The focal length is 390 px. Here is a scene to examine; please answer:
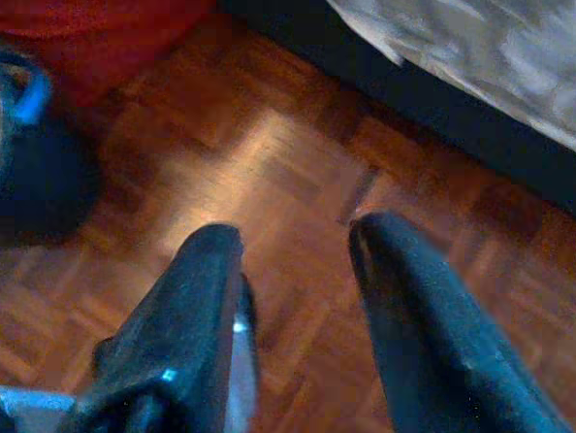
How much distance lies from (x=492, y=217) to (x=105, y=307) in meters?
0.72

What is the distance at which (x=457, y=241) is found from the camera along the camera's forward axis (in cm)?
70.7

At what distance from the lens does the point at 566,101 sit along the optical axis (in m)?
0.47

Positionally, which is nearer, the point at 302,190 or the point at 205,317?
the point at 205,317

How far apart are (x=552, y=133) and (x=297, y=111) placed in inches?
15.92

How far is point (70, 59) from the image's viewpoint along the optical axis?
0.61 metres

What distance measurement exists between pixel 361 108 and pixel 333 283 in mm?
327

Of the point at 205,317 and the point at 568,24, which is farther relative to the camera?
the point at 568,24

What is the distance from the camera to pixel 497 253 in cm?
70.5

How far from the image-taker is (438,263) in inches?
2.80

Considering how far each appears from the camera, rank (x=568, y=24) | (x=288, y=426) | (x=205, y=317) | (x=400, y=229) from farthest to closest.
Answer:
(x=288, y=426), (x=568, y=24), (x=400, y=229), (x=205, y=317)

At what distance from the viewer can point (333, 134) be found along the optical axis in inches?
28.20

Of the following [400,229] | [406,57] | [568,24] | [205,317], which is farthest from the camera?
[406,57]

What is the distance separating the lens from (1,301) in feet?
2.32

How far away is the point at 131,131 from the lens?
28.06 inches

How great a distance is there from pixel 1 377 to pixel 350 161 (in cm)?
73.1

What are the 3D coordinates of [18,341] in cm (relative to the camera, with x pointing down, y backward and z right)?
(22.1, -69.5, -47.7)

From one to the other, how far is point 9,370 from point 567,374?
0.99m

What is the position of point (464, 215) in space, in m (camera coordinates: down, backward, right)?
(-0.003, -0.711, 0.323)

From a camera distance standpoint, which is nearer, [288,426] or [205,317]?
[205,317]

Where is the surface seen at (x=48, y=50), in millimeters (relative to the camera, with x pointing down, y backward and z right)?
(-246, -578, -356)

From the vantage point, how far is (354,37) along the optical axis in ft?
1.85
